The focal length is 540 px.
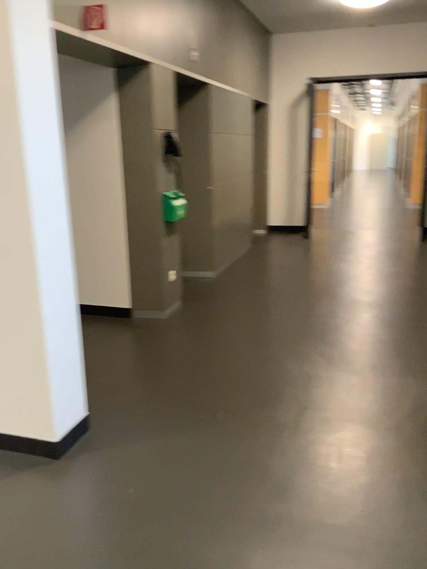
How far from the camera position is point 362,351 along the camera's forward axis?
387 cm

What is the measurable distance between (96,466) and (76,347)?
62 centimetres

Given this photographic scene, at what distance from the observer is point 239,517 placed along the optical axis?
7.08 ft

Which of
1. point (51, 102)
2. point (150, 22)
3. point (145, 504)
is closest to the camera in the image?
point (145, 504)

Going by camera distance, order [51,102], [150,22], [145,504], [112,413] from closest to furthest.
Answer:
[145,504], [51,102], [112,413], [150,22]

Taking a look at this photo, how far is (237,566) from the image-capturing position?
1910 millimetres

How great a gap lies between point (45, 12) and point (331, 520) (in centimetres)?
243

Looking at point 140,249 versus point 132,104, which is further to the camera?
point 140,249

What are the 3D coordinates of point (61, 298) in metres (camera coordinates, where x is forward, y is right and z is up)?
(2.60, -0.74, -0.07)

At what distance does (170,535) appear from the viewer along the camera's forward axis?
2.07m

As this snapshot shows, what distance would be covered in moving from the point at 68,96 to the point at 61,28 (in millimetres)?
1370

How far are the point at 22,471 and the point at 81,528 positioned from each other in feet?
1.78

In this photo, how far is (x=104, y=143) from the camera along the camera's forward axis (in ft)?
14.6

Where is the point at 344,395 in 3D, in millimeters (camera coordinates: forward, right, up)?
(3211, 774, -656)

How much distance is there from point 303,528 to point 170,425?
1000 millimetres

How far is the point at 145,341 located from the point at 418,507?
243 cm

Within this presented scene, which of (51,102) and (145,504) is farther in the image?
(51,102)

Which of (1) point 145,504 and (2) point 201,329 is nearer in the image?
(1) point 145,504

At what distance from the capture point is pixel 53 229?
8.24ft

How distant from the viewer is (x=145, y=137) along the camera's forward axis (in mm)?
4407

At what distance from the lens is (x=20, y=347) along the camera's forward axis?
2.52 m

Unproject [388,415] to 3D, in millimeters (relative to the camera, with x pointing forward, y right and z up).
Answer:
(2962, 950, -716)

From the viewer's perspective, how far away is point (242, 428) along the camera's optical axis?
9.35 ft
